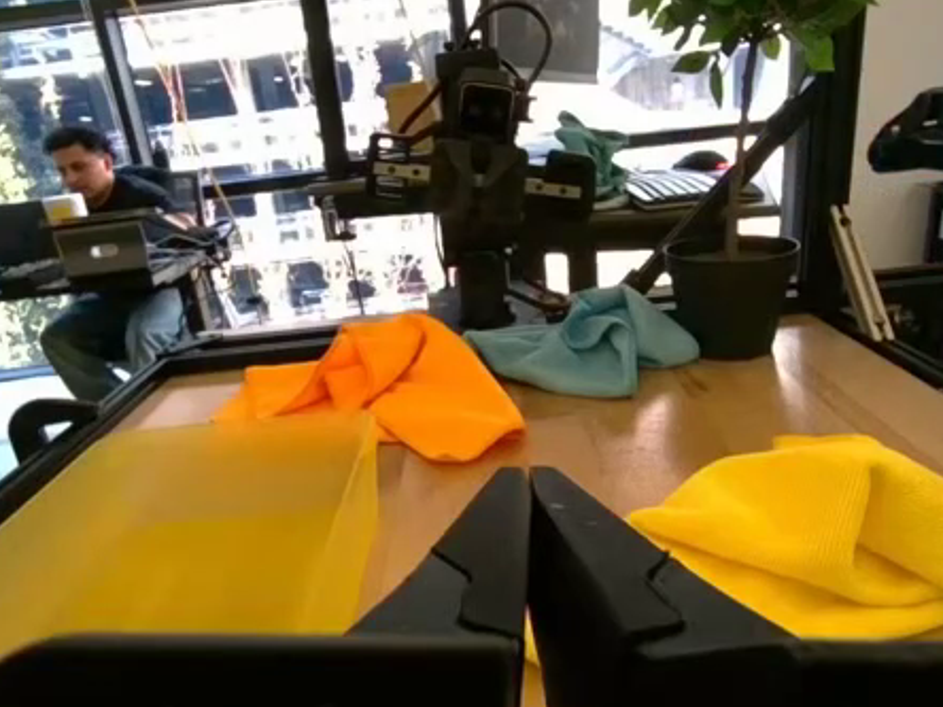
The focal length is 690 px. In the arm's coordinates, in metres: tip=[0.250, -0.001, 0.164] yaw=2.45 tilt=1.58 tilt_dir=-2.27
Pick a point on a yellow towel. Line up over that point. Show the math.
Yellow towel: pixel (867, 531)
Going straight down, the gripper lands: below the picture
Gap right in the picture ≈ 0.175 m
Gap up in the picture ≈ 0.198 m
Picture right, in the arm's axes = (cos(yaw), sin(yaw)) = (cos(2.45), sin(2.45)) = (-0.770, 0.638)
Picture up, in the arm's axes = (-sin(yaw), cos(yaw)) = (-0.638, -0.770)
Move = gap right × picture right + gap up × picture up = 0.175 × (-0.770, 0.638) + 0.198 × (-0.638, -0.770) = (-0.261, -0.041) m
Target = tip + move = (0.250, -0.001) + (-0.261, -0.041) = (-0.011, -0.042) m
Length of the move = √((-0.261)² + (-0.041)²) = 0.264 m
Already lined up (within 0.02 m)? 0.264 ≥ 0.02, so no
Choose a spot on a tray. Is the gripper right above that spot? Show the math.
Tray: pixel (143, 555)
Going straight down, the gripper lands: below the picture
Gap right in the picture ≈ -0.241 m
Gap up in the picture ≈ 0.288 m
Picture right, in the arm's axes = (cos(yaw), sin(yaw)) = (cos(2.45), sin(2.45)) = (-0.770, 0.638)
Picture up, in the arm's axes = (-sin(yaw), cos(yaw)) = (-0.638, -0.770)
Move = gap right × picture right + gap up × picture up = -0.241 × (-0.770, 0.638) + 0.288 × (-0.638, -0.770) = (0.002, -0.376) m
Target = tip + move = (0.250, -0.001) + (0.002, -0.376) = (0.252, -0.377) m
Length of the move = √(0.002² + (-0.376)²) = 0.376 m
Lined up (within 0.02 m)? 0.376 ≥ 0.02, so no
